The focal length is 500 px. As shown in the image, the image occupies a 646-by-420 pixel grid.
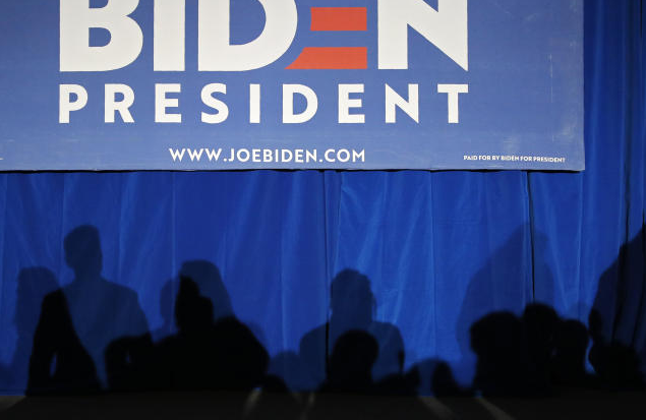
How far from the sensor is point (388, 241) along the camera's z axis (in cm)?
280

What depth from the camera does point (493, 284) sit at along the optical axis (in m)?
2.81

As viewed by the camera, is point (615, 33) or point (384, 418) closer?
point (384, 418)

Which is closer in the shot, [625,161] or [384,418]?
[384,418]

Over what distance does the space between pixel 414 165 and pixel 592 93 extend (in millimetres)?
1116

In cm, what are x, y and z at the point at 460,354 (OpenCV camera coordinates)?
(75, 79, 279)

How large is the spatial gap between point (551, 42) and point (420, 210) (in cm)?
116

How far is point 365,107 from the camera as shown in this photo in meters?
2.72

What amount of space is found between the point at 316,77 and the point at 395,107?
0.45 metres

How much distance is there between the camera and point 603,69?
9.61 ft

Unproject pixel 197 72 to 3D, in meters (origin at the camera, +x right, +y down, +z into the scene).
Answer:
(-0.68, -0.75, 2.68)

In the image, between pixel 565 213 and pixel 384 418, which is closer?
pixel 384 418

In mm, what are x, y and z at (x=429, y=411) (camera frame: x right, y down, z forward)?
(530, 1007, 2547)

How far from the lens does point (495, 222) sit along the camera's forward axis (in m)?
2.84

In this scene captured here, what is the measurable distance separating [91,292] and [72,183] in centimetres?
61

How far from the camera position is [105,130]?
2637 millimetres

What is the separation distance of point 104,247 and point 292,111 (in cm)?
128

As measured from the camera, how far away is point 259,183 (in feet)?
9.10

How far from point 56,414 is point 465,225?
2.33 m

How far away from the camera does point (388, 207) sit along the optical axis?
281cm

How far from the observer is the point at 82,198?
271cm
